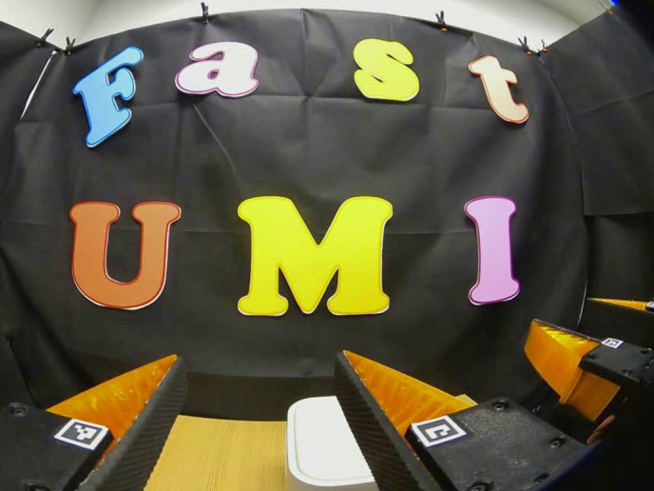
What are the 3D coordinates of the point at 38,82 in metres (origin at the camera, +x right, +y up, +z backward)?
(-0.797, 0.540, -0.444)

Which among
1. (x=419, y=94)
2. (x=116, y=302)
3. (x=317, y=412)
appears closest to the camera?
(x=317, y=412)

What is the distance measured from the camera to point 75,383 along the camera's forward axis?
48.5 cm

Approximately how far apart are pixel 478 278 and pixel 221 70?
0.860 metres

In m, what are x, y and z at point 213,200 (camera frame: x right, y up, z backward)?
(-0.232, 0.106, -0.590)

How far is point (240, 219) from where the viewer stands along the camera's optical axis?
0.594m

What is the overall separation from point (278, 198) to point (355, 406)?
54.6 cm

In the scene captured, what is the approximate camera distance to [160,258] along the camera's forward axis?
0.551 meters

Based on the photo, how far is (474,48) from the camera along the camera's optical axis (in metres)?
0.803

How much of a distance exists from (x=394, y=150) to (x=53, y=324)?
92.9 centimetres

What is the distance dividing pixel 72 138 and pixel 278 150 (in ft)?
1.797

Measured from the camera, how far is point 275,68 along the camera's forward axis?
66.1 centimetres

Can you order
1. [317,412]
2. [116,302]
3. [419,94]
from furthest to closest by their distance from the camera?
[419,94], [116,302], [317,412]

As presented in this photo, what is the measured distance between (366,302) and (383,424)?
0.542 meters

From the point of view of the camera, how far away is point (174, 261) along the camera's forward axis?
0.559 metres

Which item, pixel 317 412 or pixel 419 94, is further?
pixel 419 94

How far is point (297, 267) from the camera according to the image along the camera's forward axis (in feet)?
1.970

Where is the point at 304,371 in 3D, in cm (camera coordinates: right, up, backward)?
(-3.5, -29.4, -57.9)

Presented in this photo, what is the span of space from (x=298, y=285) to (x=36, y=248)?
608 mm

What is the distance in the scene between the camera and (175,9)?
25.72 inches

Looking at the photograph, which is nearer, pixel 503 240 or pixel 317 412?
pixel 317 412

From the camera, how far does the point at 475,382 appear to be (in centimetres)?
66.8

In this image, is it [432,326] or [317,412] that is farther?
[432,326]
